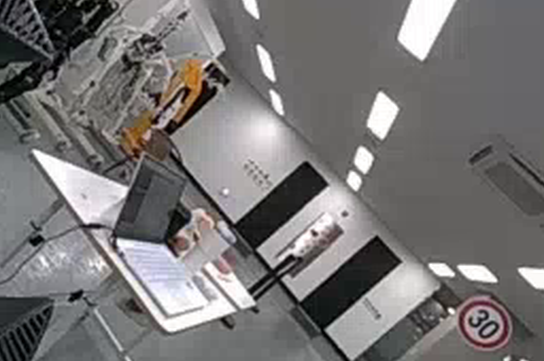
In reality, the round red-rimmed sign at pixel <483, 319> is 17.8 inches wide.
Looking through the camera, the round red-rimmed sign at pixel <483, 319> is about 165.2 inches away.
